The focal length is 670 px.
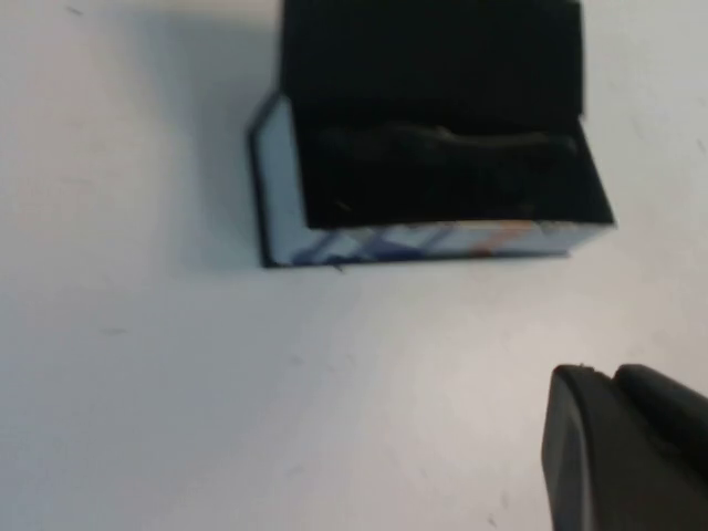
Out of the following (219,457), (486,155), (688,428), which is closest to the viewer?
(688,428)

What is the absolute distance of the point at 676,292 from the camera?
36.3cm

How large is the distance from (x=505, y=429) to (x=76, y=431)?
16.6 centimetres

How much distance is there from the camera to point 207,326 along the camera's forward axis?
0.792 ft

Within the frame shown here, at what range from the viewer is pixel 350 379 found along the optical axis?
10.16 inches

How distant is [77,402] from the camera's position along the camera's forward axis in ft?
0.702

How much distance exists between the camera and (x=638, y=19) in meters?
0.453

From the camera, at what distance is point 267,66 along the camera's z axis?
0.300 metres

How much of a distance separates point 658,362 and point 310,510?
20.0 centimetres

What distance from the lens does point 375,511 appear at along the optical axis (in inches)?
9.59

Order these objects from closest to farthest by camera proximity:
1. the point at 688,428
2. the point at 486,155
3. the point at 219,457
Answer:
the point at 688,428 → the point at 219,457 → the point at 486,155

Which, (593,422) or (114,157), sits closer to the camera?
(593,422)

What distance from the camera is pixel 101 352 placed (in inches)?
8.76

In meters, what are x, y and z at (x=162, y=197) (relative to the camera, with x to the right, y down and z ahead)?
(-0.071, -0.031, 0.254)

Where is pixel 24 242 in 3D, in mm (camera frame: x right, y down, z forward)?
(-109, -13, 226)

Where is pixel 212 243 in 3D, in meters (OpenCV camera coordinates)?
(-0.052, -0.014, 0.255)

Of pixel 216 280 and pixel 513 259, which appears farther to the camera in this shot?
pixel 513 259

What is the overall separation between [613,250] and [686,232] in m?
0.065

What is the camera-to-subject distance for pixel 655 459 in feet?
0.255

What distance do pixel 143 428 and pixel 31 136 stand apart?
0.112 meters

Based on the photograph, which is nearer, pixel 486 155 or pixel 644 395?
pixel 644 395

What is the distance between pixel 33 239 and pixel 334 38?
0.131 m
